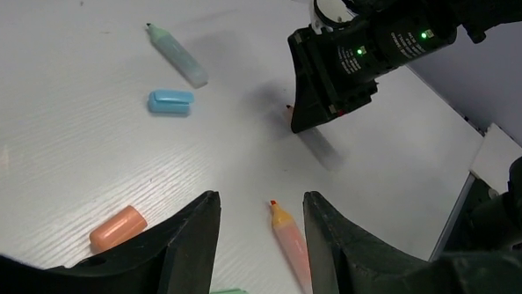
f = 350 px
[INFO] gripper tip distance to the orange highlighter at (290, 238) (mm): 197
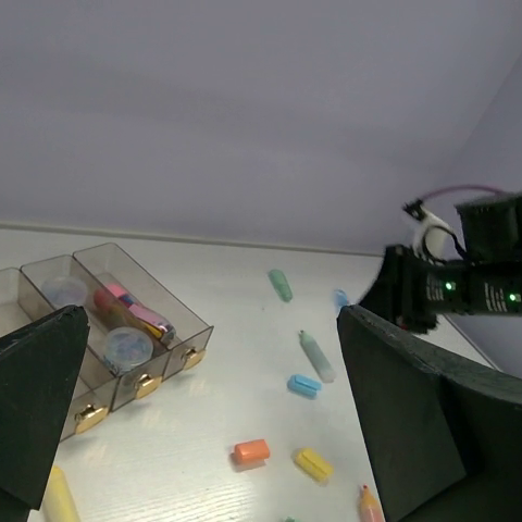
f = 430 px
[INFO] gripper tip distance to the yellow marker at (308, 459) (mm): 438
